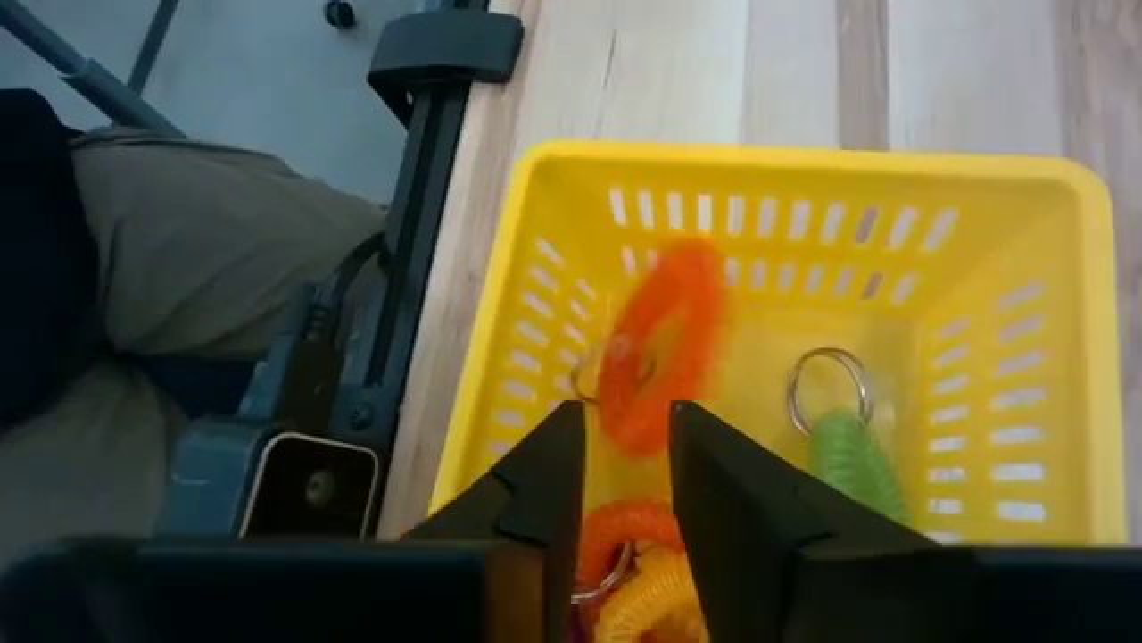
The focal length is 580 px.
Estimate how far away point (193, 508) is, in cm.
13.1
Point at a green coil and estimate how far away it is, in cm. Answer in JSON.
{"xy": [850, 465], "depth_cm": 13.1}
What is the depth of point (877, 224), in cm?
12.5
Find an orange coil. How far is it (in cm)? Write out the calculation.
Position in the image: (680, 292)
Opposite edges: (622, 448), (705, 241)
Span in the image = sqrt((705 - 622)^2 + (448 - 241)^2) = 223 px
Physical span: about 5.8 cm
Depth = focal length * physical span / span in the image = 580 * 5.8 / 223 = 15.1 cm
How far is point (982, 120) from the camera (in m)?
0.167
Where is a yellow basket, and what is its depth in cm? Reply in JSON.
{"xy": [921, 259], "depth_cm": 13.1}
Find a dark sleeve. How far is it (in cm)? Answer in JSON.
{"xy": [49, 267], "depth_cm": 48.0}
